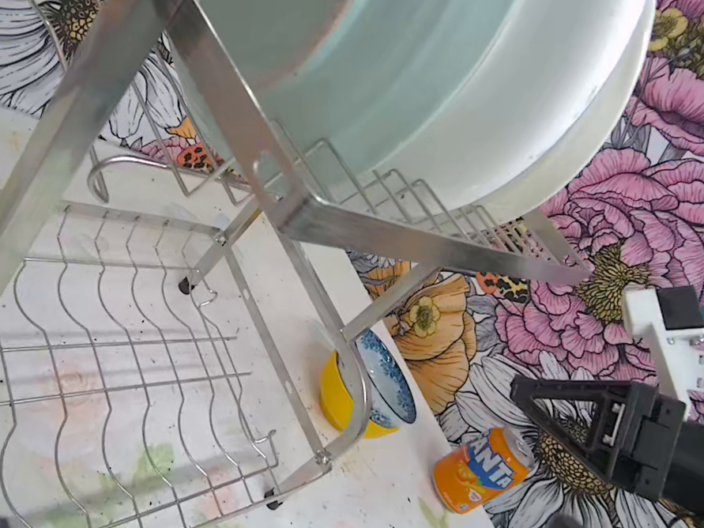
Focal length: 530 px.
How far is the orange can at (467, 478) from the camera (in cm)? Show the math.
Actual size ~ 11.4 cm
Opposite edges: (439, 495), (517, 449)
Size in the image = sqrt((517 - 439)**2 + (495 - 449)**2) = 91 px
Distance from the camera = focal length * actual size / size in the image = 530 * 11.4 / 91 = 66.4 cm
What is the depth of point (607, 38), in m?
0.18
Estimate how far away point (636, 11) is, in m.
0.18
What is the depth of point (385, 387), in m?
0.66
